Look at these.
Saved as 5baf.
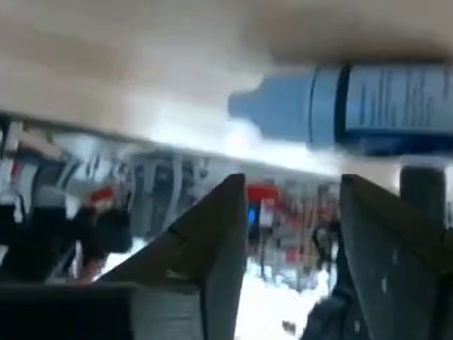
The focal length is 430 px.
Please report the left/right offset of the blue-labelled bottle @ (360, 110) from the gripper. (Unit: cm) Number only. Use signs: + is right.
0.8
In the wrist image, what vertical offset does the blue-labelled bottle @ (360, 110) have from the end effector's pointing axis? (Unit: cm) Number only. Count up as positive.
3.0
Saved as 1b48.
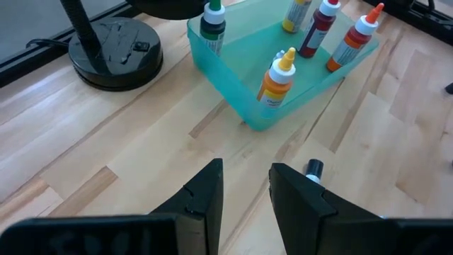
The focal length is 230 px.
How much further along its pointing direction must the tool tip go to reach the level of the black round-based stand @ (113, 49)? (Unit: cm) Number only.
24.4
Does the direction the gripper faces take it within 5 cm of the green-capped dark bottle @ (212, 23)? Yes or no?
no
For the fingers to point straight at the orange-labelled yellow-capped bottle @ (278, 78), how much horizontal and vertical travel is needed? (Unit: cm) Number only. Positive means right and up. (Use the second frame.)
[4.5, 2.2]
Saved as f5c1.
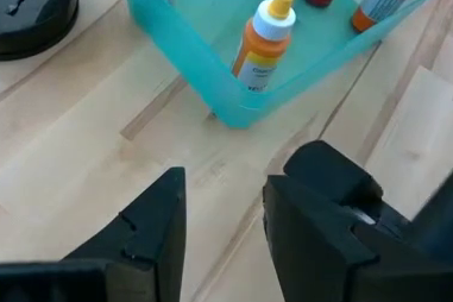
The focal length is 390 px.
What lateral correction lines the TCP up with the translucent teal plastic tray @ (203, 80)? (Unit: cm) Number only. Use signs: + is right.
-0.4
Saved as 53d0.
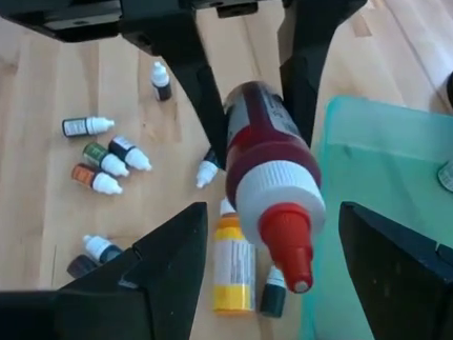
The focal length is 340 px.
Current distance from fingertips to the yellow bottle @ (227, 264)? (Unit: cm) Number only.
17.7
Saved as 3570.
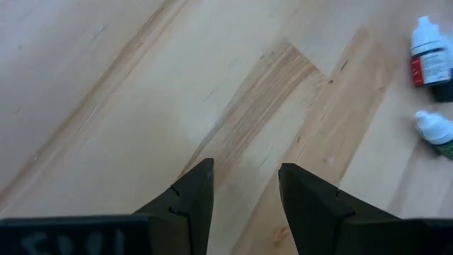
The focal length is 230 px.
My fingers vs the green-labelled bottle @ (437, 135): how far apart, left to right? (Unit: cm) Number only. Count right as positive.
13.1
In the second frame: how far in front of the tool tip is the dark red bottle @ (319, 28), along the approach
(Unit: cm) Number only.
29.6
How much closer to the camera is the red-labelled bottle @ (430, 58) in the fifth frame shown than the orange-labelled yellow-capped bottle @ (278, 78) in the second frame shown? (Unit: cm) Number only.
10.0
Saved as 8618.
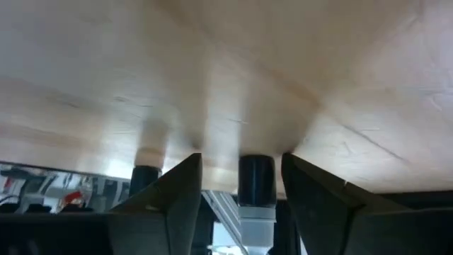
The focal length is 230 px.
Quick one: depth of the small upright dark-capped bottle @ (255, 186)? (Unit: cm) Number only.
10.8
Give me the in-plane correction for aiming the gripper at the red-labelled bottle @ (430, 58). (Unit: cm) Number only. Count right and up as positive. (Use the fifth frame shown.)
[12.5, 4.8]
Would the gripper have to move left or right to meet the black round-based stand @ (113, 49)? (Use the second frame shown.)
left
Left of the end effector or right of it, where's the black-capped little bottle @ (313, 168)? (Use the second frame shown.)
right
